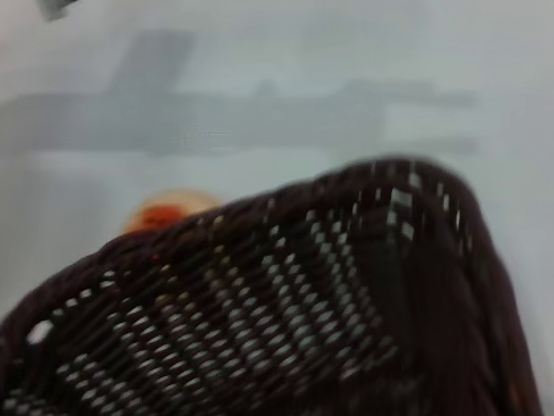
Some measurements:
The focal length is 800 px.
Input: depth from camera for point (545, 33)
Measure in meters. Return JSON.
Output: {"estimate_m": 0.587}
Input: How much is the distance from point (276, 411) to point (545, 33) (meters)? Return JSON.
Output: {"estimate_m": 0.367}
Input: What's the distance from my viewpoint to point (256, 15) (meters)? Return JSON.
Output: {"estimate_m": 0.626}
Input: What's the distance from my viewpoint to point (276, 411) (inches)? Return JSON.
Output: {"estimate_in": 14.8}
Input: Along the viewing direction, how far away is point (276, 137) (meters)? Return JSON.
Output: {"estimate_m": 0.523}
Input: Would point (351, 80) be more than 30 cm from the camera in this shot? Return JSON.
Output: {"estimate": true}
